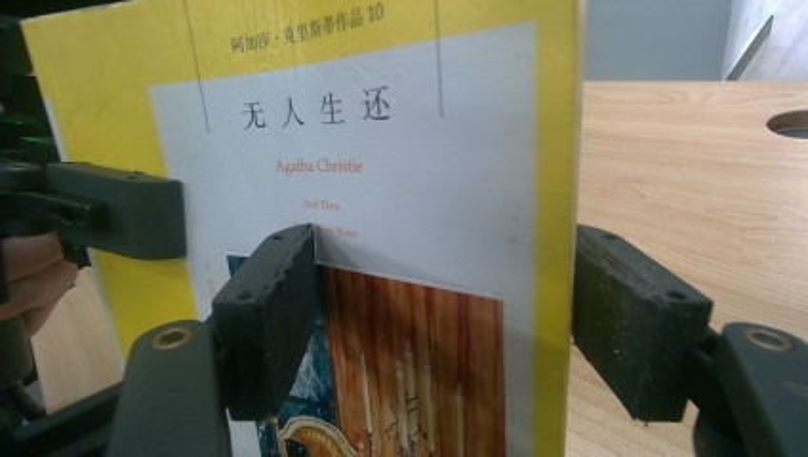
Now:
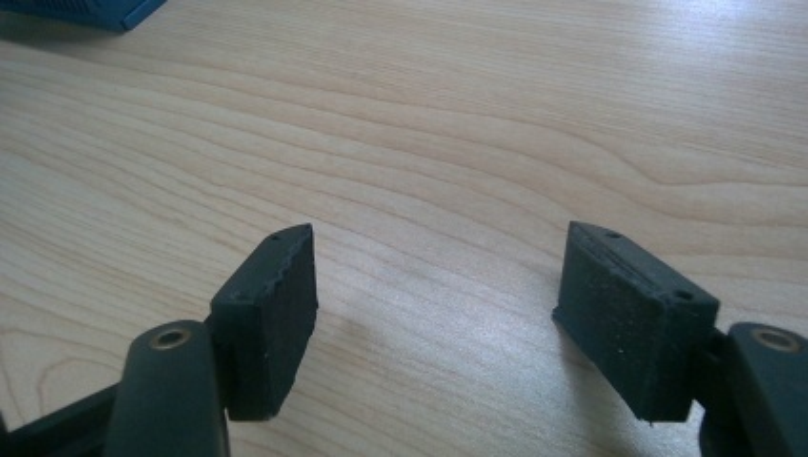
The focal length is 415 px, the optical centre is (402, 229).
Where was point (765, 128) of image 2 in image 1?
out of view
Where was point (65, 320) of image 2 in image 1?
out of view
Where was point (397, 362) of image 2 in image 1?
out of view
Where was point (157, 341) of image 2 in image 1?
on the gripper
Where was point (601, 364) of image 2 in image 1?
on the gripper
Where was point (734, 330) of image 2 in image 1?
on the gripper
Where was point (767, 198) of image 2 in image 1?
out of view
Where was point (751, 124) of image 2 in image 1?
out of view
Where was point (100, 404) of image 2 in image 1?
on the gripper
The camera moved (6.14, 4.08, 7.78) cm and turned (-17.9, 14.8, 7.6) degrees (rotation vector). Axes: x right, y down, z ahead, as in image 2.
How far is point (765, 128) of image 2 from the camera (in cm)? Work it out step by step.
In image 1: out of view, so can't triangulate
Depth ≈ 12.4 cm
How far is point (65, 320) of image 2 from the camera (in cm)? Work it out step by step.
In image 1: out of view, so can't triangulate
Depth ≈ 13.2 cm
